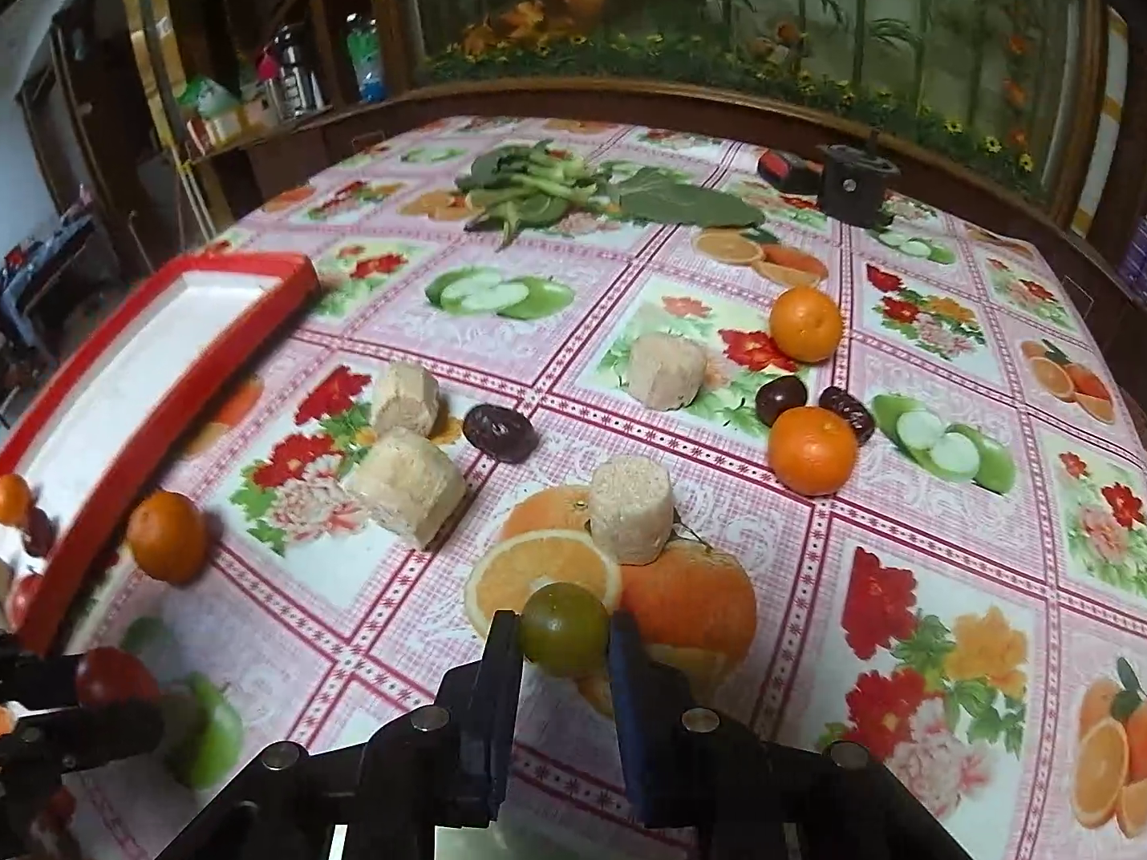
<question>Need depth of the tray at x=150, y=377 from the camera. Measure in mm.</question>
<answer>239 mm</answer>
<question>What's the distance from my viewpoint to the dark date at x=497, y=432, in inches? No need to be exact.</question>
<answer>7 in</answer>
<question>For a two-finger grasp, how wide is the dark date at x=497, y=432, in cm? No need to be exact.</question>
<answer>2 cm</answer>
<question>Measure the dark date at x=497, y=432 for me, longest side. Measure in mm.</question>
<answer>27 mm</answer>
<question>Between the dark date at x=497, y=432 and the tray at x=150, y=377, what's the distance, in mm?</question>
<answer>267 mm</answer>
